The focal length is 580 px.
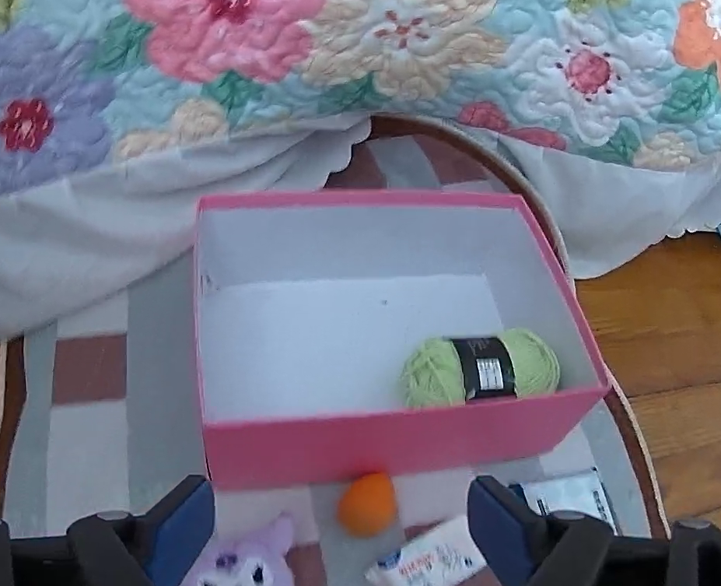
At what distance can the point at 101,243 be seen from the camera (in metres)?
0.469

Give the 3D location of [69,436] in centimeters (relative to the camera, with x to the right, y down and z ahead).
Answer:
(-23.3, 11.1, 41.4)

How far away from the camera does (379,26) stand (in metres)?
0.418

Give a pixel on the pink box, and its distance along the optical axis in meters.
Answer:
(392, 436), 0.374 meters

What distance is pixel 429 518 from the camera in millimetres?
421

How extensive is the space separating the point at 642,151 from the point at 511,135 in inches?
5.12

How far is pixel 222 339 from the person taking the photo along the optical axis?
49.7cm

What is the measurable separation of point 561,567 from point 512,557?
32 mm

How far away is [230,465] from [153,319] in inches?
7.34

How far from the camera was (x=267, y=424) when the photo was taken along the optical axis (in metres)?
0.334

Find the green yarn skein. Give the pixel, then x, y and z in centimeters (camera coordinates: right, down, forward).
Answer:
(481, 370), at (9.2, 5.7, 42.9)

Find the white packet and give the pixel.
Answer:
[567,498]

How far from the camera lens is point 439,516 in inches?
16.69

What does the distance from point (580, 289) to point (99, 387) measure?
506 mm

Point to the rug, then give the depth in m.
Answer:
(81,416), 0.427 m

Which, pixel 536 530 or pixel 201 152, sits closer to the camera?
pixel 536 530

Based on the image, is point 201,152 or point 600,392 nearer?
point 600,392

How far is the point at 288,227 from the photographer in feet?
1.621

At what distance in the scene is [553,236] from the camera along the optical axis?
1.878 ft

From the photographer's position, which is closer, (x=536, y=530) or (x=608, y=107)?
(x=536, y=530)

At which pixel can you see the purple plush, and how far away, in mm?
[244, 584], 331 mm

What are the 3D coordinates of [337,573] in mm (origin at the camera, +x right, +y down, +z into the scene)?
(-16, 200, 382)
